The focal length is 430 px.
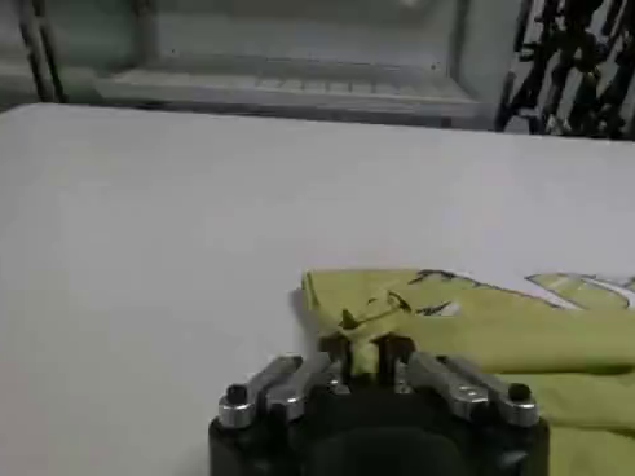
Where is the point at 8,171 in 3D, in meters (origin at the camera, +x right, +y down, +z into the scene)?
(-0.283, -0.061, 0.405)

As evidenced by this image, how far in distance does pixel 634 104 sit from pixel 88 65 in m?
1.38

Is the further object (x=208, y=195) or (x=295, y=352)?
(x=208, y=195)

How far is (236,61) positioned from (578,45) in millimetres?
898

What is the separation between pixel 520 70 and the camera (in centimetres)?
121.3

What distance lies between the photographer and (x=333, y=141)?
51.2cm

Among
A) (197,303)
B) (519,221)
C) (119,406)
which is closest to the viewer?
(119,406)

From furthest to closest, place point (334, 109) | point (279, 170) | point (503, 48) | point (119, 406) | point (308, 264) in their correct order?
point (334, 109) > point (503, 48) > point (279, 170) > point (308, 264) > point (119, 406)

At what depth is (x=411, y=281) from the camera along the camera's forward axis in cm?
26.7

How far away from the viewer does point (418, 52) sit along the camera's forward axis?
1273mm

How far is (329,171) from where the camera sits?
0.43m

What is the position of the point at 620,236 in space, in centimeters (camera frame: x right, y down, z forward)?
(24.9, -0.2, 33.6)

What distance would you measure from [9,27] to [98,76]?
45.4cm

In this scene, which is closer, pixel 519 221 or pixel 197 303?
pixel 197 303

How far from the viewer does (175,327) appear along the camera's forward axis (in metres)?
0.24

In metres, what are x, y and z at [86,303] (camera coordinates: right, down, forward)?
(-0.133, 0.038, 0.252)

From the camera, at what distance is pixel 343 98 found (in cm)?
99.1

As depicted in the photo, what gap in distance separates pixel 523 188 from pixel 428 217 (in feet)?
0.43

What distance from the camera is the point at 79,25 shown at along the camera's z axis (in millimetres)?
1196

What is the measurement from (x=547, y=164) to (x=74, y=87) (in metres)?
0.96

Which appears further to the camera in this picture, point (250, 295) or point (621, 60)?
point (621, 60)

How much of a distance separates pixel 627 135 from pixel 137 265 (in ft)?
4.20

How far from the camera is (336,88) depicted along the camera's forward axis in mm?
1057
